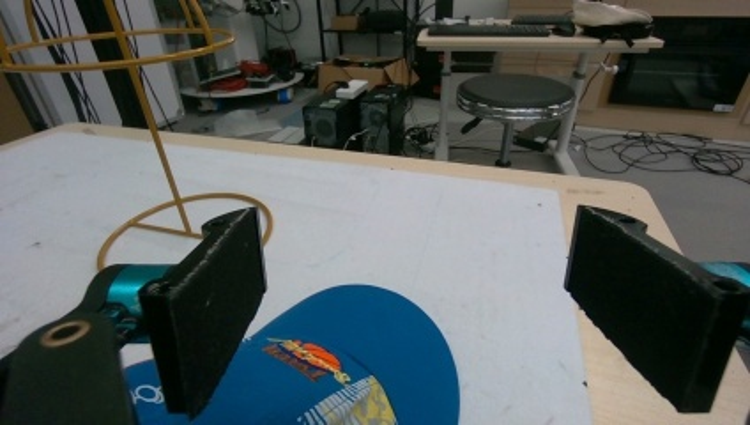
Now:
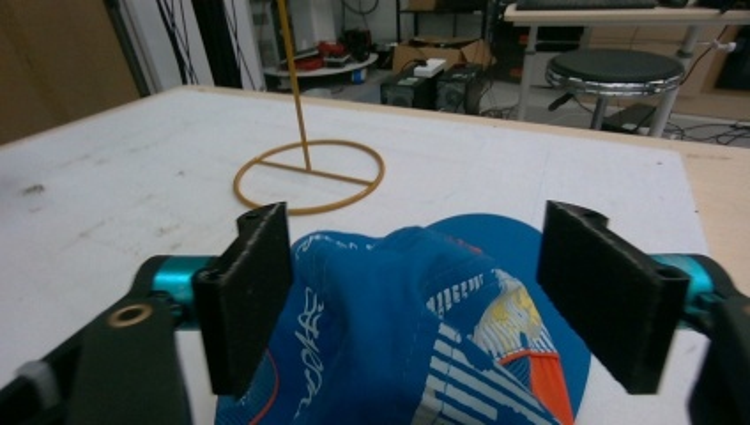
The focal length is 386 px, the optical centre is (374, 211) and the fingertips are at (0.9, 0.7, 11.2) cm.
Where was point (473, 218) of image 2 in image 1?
[346, 292]
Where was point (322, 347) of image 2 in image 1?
out of view
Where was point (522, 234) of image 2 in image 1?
[394, 308]
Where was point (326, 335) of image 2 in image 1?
out of view
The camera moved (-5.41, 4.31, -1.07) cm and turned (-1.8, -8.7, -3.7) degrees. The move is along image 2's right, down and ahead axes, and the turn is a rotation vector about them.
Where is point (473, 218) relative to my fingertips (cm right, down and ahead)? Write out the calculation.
Match in image 1: (346, 292)
Lens distortion: small
Without the rotation = (346, 292) rotated by (1.8, 8.7, 3.7) degrees = (400, 279)
Parallax in x = 400 − 473 = -73 px
Pixels from centre = 400 − 374 = 26 px
Depth = (focal length × move right − pixels from centre × move ahead) ÷ parallax = (386 × (-5.41) − 26 × (-1.07)) ÷ (-73) = (-2088.26 − (-27.82)) ÷ (-73) = -2060.44 ÷ (-73) = 28.2 cm
Right of the camera = (x − centre x) × depth ÷ focal length = (473 − 374) × 28.2 ÷ 386 = 7.2 cm
Down from the camera = (y − centre y) × depth ÷ focal length = (218 − 211) × 28.2 ÷ 386 = 0.5 cm
From the fingertips = (right, down, depth) − fingertips = (7.2, 0.5, 28.2) − (0.9, 0.7, 11.2) = (6.3, -0.2, 17.0) cm
If I closed now, would that point be between the fingertips? no
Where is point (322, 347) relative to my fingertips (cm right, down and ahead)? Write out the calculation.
Match in image 1: out of view, so can't triangulate
Depth ≈ 13.2 cm
Right of the camera = (x − centre x) × depth ÷ focal length = (322 − 374) × 13.2 ÷ 386 = -1.8 cm
Down from the camera = (y − centre y) × depth ÷ focal length = (347 − 211) × 13.2 ÷ 386 = 4.7 cm
From the fingertips = (right, down, depth) − fingertips = (-1.8, 4.7, 13.2) − (0.9, 0.7, 11.2) = (-2.7, 4.0, 2.0) cm
If I closed now, would that point be between the fingertips? no
